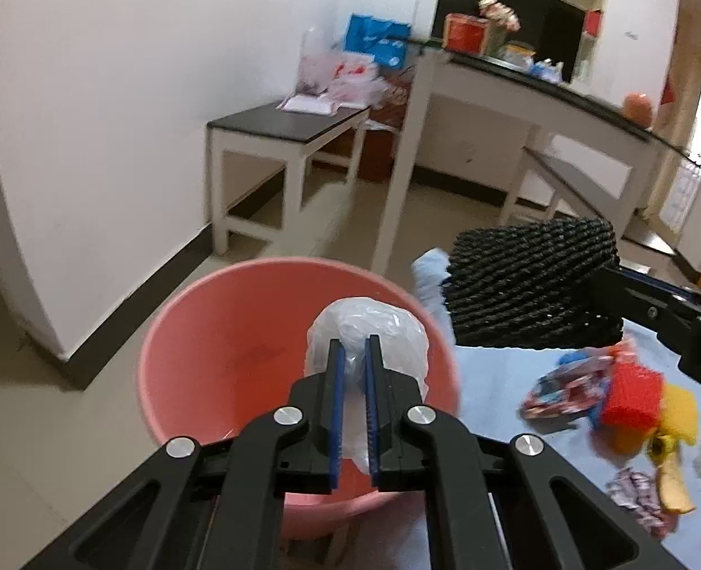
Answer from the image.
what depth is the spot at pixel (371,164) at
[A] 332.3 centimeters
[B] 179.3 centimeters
B

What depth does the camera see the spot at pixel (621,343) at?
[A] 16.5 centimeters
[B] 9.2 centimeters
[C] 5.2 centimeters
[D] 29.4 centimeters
D

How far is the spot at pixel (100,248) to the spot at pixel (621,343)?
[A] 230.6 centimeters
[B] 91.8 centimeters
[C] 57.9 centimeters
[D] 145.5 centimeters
B

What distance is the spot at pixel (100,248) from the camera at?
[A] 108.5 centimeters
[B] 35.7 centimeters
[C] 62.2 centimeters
C

